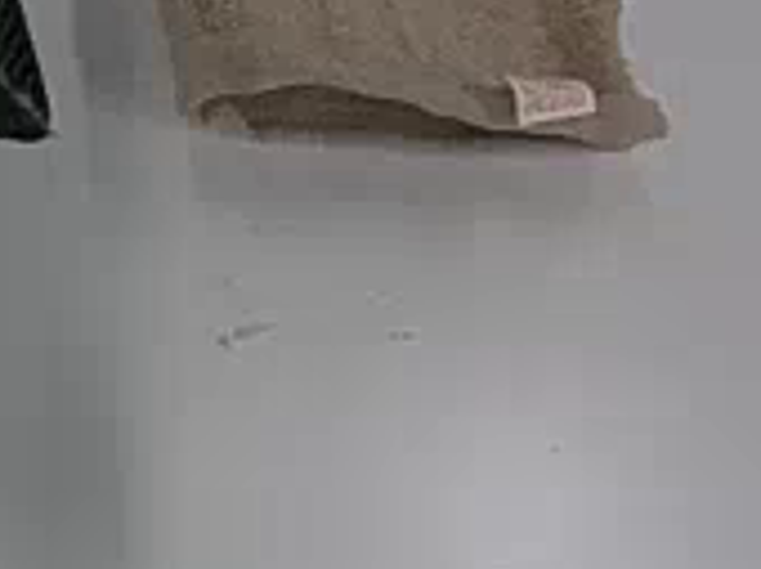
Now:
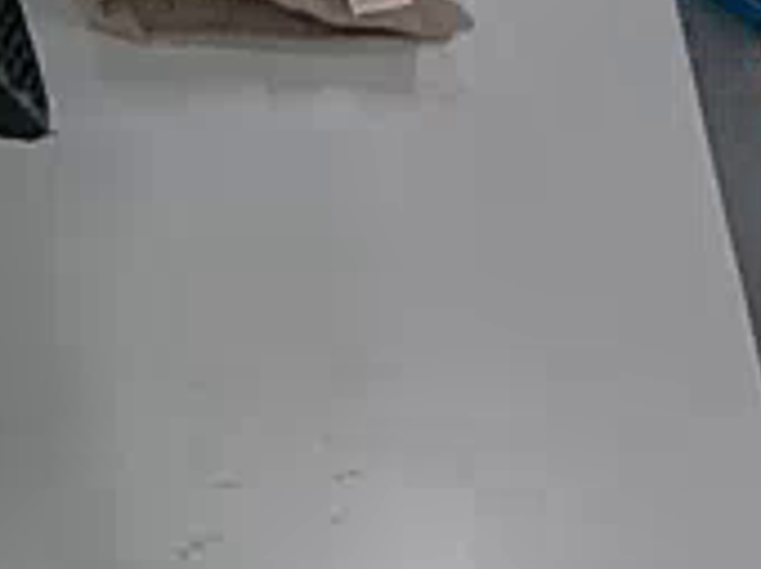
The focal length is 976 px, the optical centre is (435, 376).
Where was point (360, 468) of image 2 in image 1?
[455, 280]
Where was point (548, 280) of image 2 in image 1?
[700, 100]
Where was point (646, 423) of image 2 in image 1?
out of view
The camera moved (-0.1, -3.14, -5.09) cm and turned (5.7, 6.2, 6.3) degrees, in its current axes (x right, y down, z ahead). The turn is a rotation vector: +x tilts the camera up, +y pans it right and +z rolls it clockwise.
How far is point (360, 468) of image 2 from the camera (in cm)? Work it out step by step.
In image 1: (455, 280)
Lens distortion: small
Corrected for the turn = (455, 280) rotated by (-5.7, -6.2, -6.3) degrees = (344, 381)
Parallax in y = 381 − 468 = -87 px
Pixels from centre = 381 − 376 = 5 px
Depth = (focal length × move down − pixels from centre × move ahead) / parallax = (976 × (-3.14) − 5 × (-5.09)) / (-87) = (-3064.64 − (-25.45)) / (-87) = -3039.19 / (-87) = 34.9 cm
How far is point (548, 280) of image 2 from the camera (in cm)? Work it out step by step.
In image 1: (700, 100)
Lens distortion: small
Corrected for the turn = (700, 100) rotated by (-5.7, -6.2, -6.3) degrees = (560, 187)
Parallax in y = 187 − 280 = -93 px
Pixels from centre = 187 − 376 = -189 px
Depth = (focal length × move down − pixels from centre × move ahead) / parallax = (976 × (-3.14) − (-189) × (-5.09)) / (-93) = (-3064.64 − 962.01) / (-93) = -4026.65 / (-93) = 43.3 cm
